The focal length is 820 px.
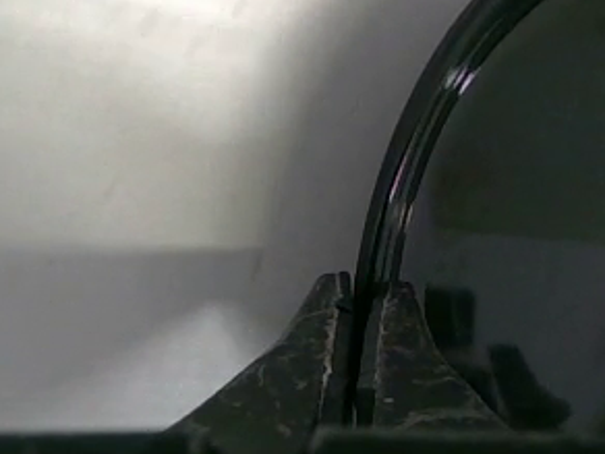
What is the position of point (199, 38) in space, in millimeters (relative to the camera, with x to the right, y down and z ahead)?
(-18, -34, 147)

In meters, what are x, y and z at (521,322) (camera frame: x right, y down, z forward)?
(0.052, 0.023, 0.189)

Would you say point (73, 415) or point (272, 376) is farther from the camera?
point (73, 415)

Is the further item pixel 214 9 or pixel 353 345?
pixel 214 9

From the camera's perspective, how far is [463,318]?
0.584 ft

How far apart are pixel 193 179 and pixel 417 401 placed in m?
0.078

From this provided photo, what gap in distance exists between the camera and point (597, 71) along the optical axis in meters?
0.182

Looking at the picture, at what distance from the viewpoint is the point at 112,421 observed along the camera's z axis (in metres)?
0.158

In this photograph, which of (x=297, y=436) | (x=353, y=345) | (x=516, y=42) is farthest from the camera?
(x=516, y=42)

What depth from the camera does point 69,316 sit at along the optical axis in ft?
0.488

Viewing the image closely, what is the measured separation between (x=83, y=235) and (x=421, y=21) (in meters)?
0.079

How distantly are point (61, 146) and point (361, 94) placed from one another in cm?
5.9

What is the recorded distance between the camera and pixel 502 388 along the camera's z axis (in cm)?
19.0

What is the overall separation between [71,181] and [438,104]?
6.5 centimetres

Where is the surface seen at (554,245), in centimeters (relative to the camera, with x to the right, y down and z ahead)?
(6.0, 0.5, 19.0)

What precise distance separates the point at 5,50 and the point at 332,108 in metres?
0.061

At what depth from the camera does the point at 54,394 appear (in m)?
0.151

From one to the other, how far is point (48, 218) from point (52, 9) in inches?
1.36

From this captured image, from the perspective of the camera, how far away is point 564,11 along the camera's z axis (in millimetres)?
171

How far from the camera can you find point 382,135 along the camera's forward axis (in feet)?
0.557

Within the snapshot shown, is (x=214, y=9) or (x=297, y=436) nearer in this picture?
(x=297, y=436)

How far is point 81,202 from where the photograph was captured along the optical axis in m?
0.145

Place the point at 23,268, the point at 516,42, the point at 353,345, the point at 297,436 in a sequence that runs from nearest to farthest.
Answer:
the point at 297,436 < the point at 353,345 < the point at 23,268 < the point at 516,42
